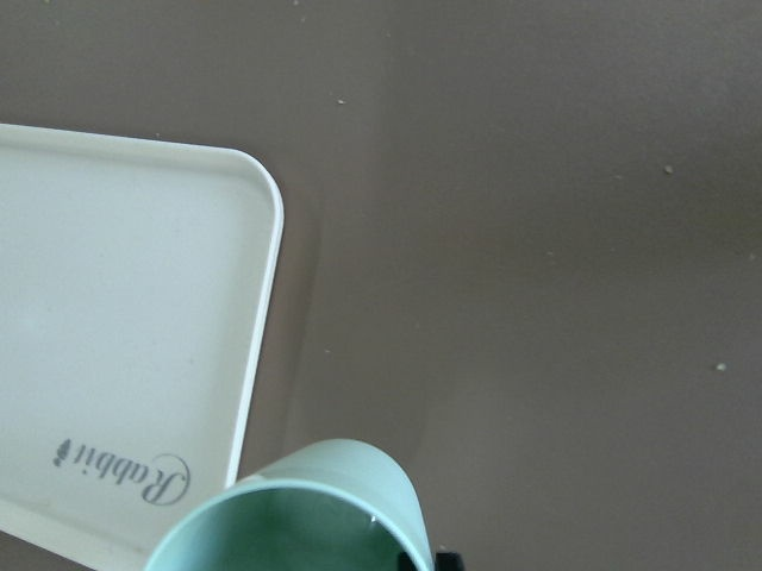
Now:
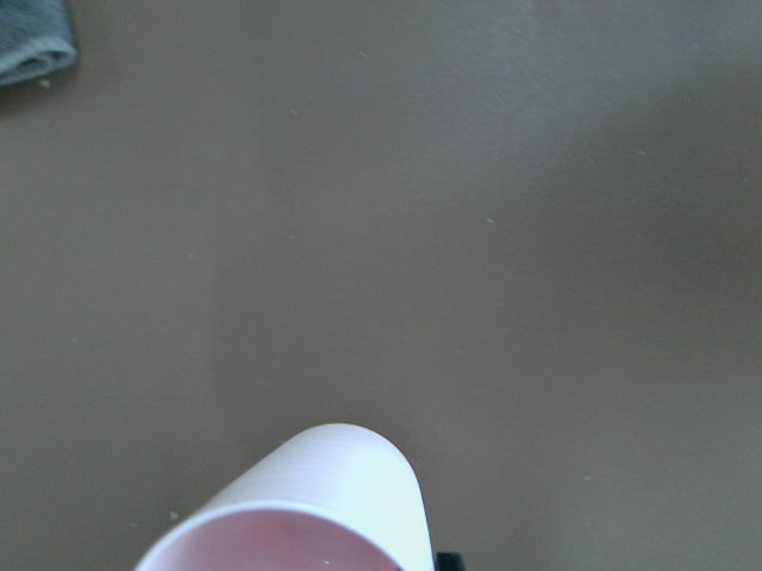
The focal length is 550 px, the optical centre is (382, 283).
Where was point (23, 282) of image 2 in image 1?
out of view
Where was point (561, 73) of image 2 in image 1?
out of view
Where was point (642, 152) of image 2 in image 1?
out of view
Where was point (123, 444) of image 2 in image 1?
[625, 101]
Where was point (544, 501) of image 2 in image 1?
out of view
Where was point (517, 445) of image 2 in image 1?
out of view
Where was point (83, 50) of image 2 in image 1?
out of view
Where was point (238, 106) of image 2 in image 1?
out of view
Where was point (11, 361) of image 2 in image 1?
[515, 22]
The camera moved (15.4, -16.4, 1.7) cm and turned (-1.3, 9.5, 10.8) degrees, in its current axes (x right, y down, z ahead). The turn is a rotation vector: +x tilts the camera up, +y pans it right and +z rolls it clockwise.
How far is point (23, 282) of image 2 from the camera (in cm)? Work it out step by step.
In image 1: out of view, so can't triangulate
Estimated depth ~ 23.5 cm
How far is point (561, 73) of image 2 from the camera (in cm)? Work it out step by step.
In image 1: out of view, so can't triangulate
Estimated depth ~ 20.5 cm
